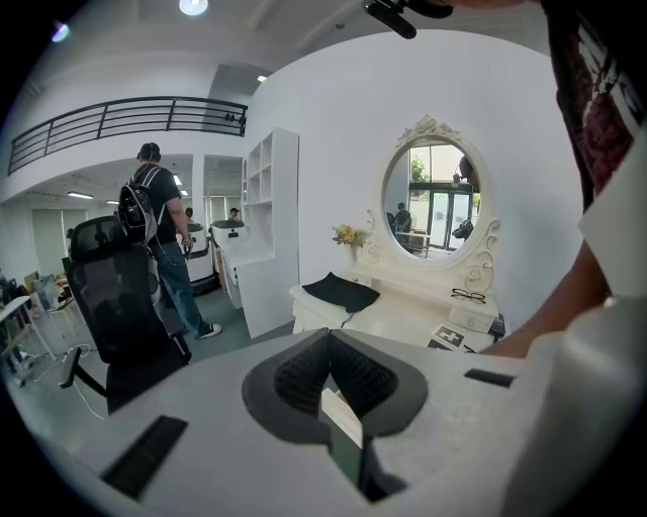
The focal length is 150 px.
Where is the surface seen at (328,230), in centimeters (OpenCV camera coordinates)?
(2.3, -17.8, 108.8)

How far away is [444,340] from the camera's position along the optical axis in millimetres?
214

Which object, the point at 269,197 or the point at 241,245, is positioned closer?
the point at 269,197

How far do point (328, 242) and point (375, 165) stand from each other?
1.970 ft

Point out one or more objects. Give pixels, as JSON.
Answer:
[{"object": "backpack", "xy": [153, 223]}]

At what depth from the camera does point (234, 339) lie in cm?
123.4

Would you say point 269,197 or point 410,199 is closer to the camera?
point 410,199

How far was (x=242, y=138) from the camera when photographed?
2402 millimetres

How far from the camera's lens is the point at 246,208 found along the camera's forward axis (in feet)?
5.763

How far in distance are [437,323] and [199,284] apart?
2.686 meters

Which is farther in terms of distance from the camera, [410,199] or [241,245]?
[241,245]

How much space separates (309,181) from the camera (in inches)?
45.76

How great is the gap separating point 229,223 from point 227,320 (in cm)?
147.4

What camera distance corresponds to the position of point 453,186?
19.73 inches

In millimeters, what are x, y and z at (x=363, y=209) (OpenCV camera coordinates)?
(222, -265, 843)

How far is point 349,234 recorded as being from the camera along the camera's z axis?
84.9cm

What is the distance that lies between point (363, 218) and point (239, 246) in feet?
4.820

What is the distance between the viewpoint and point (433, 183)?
56.4 centimetres
